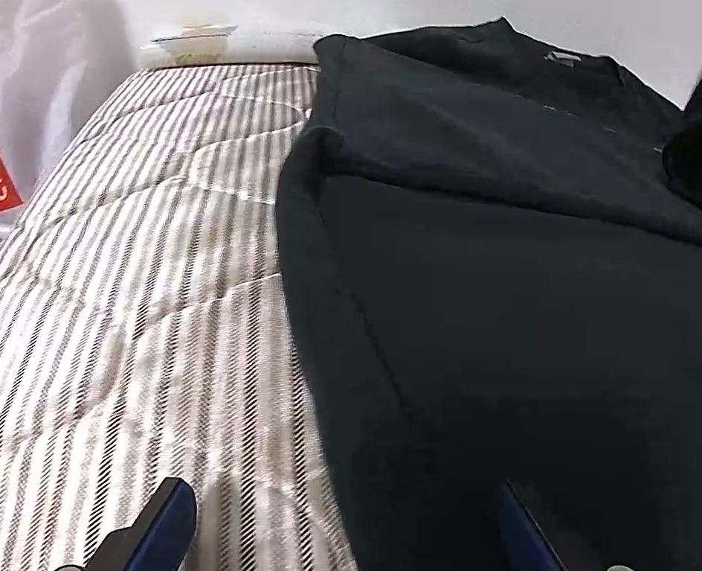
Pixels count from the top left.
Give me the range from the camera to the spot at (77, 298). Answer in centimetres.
17.6 centimeters.
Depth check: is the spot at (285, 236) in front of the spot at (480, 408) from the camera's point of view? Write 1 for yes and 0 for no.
0
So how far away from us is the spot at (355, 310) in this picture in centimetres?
16.9 centimeters.
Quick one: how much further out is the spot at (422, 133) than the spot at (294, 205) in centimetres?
6.2 centimeters.
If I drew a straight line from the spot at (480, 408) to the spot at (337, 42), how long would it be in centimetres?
36.4 centimeters.
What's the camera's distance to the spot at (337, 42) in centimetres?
38.8 centimeters.
